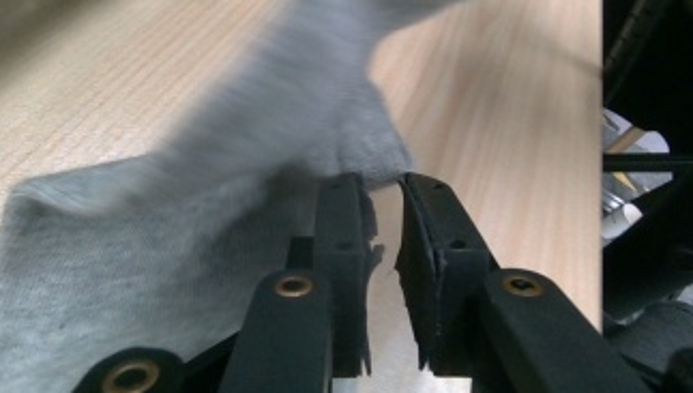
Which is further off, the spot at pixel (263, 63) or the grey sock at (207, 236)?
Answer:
The spot at pixel (263, 63) sits farther back.
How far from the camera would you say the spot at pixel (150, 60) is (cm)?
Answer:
I'd estimate 12.3 cm.
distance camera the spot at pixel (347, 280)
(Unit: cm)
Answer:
I'd say 7.3 cm.
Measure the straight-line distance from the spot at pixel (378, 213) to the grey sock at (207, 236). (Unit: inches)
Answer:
1.6 in or so.
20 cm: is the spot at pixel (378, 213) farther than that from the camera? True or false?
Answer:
False.
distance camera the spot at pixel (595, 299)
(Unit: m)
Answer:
The camera is 0.153 m from the spot at pixel (595, 299).
